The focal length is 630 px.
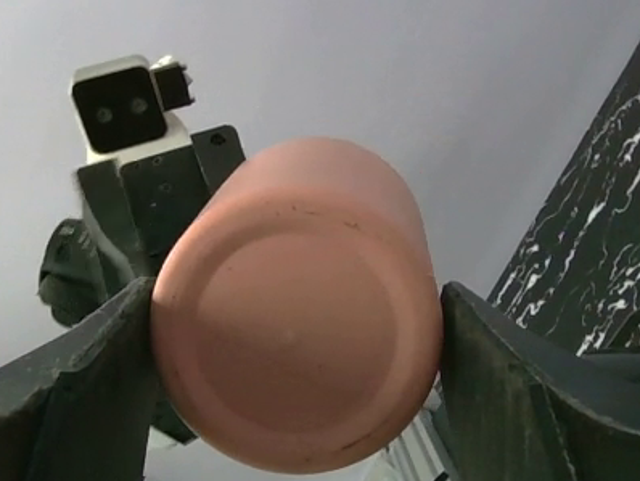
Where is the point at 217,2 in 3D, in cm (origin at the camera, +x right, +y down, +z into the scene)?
(-12.1, -28.2, 73.0)

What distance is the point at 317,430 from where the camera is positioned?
0.424 ft

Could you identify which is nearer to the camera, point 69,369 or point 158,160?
point 69,369

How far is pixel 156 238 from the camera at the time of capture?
25.4cm

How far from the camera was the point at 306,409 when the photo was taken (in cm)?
12.8

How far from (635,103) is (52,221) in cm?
71.6

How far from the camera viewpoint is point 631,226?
0.634 m

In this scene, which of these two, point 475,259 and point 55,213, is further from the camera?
point 475,259

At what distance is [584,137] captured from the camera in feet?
2.585

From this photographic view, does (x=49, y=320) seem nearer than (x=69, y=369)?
No

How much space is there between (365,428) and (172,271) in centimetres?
5.0

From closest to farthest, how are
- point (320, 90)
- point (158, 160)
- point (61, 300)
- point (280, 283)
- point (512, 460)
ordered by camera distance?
point (512, 460)
point (280, 283)
point (158, 160)
point (61, 300)
point (320, 90)

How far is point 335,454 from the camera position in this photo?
0.426 feet

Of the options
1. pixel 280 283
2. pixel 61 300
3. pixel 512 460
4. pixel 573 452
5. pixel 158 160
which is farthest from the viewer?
pixel 61 300

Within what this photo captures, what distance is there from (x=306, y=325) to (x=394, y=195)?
3.8 cm

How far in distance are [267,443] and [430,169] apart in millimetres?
703

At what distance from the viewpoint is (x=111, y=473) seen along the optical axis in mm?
102

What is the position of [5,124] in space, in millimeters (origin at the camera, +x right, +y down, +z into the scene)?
(-381, -140, 746)

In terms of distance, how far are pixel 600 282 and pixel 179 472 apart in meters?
0.607

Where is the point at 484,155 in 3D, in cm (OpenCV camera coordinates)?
(21.1, -11.0, 80.5)

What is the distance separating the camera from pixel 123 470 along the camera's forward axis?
0.352ft

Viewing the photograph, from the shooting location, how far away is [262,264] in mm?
122

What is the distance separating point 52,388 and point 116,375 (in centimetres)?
2.1
